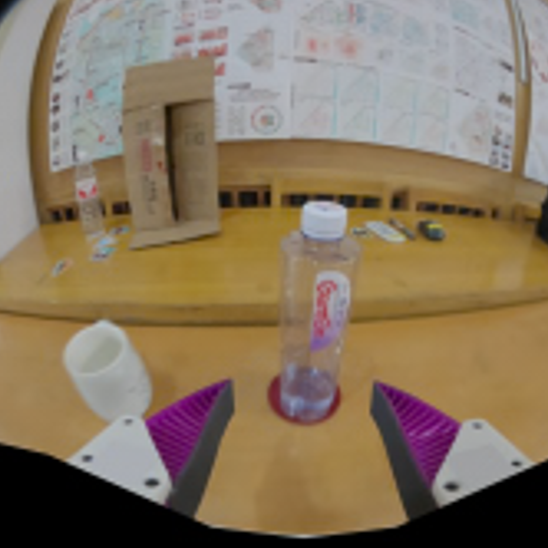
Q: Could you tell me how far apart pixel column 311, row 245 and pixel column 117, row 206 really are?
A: ~847 millimetres
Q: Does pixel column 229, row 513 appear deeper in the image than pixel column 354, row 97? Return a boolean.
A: false
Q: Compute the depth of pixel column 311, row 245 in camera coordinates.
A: ~191 millimetres
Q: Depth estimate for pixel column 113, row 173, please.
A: ~778 millimetres
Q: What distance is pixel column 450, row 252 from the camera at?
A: ~565 millimetres
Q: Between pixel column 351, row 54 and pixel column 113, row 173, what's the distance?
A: ~793 millimetres
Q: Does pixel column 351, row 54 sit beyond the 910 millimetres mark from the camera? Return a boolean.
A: false
